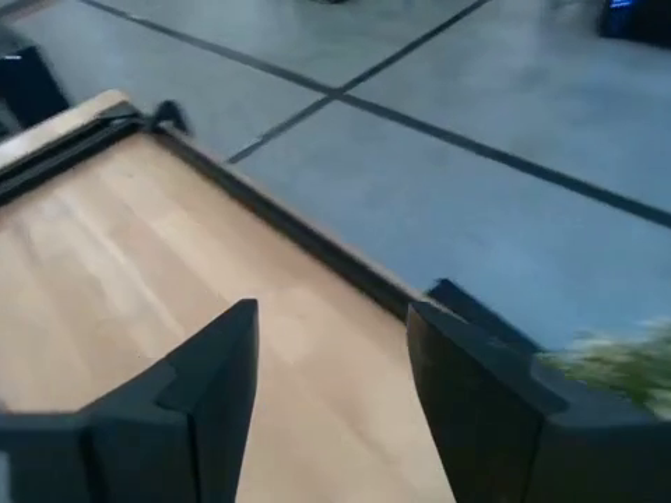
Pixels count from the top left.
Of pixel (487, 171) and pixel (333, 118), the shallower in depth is pixel (487, 171).
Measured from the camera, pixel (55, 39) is 3.60 m away.
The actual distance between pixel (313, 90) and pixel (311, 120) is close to 0.31 m.
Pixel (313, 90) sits 2.43 m from the camera.
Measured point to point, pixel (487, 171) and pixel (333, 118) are 0.78 m apart.
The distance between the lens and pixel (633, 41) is 2.34 m.
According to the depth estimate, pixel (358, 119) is 2.18 m from the camera.
